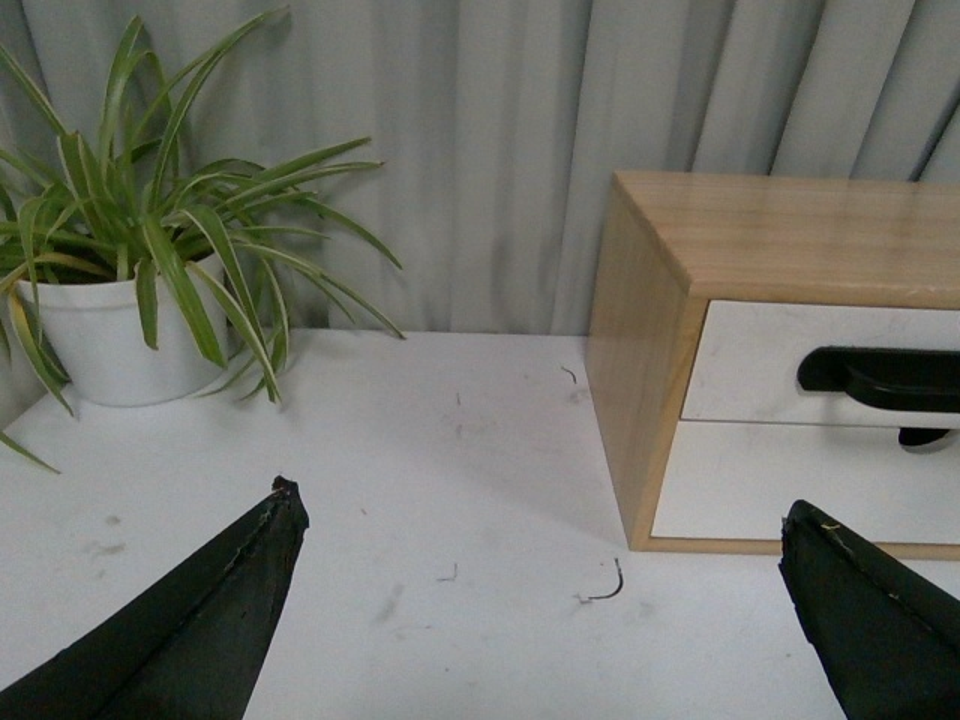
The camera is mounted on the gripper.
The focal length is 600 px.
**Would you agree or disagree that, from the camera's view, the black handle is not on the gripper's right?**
Disagree.

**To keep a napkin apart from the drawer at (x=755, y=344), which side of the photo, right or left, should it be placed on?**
Left.

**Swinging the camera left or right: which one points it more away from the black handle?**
Left.

